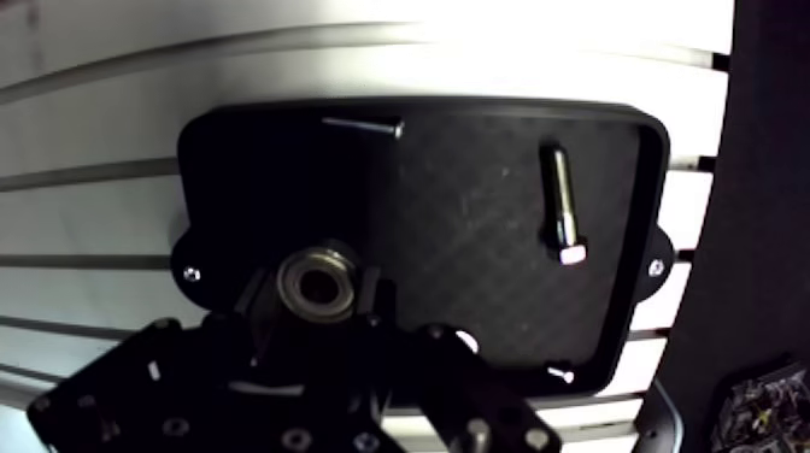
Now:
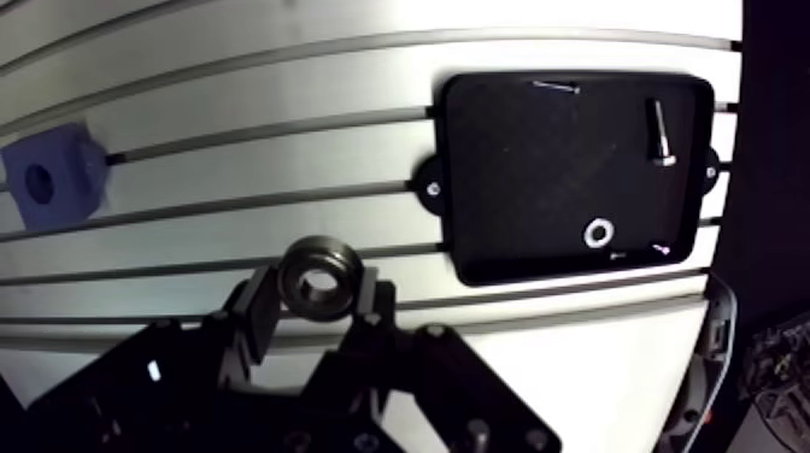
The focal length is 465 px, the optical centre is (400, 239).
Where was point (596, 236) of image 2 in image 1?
hidden
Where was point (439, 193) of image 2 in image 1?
[199, 279]
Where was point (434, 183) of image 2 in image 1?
[189, 267]
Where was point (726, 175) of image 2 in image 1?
[684, 267]
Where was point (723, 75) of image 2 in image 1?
[694, 111]
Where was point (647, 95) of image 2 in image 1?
[546, 138]
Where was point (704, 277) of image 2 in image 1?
[637, 402]
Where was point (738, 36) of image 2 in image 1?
[725, 48]
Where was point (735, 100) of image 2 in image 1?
[713, 151]
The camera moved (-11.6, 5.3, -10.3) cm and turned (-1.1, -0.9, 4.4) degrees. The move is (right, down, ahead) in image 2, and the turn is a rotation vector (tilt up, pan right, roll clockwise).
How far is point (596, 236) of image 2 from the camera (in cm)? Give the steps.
Same point in image 1: hidden, so can't triangulate
Estimated depth ~ 33.0 cm
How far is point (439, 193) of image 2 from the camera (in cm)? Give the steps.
Same point in image 1: (199, 279)
Lens distortion: too large to triangulate
Estimated depth ~ 30.9 cm
